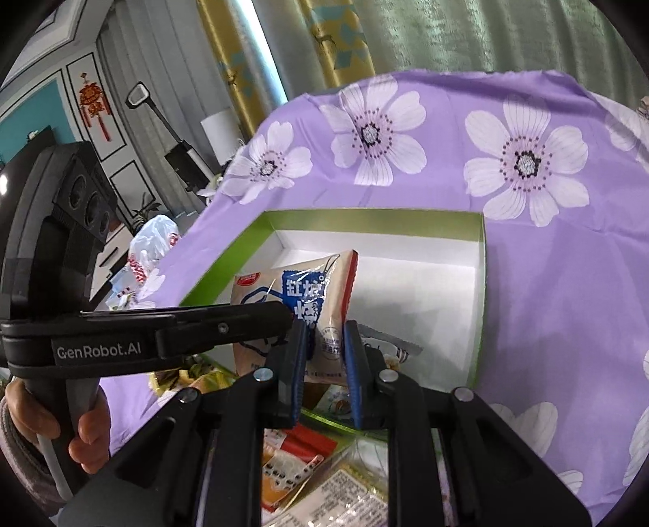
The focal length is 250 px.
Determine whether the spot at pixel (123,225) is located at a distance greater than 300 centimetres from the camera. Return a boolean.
False
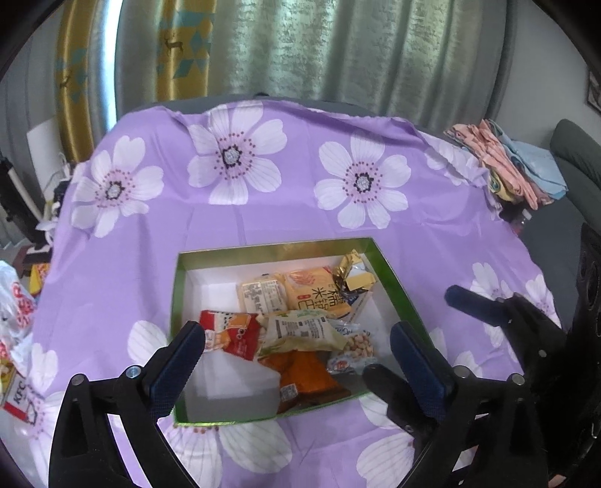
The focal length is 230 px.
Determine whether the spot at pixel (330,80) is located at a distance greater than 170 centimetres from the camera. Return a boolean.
False
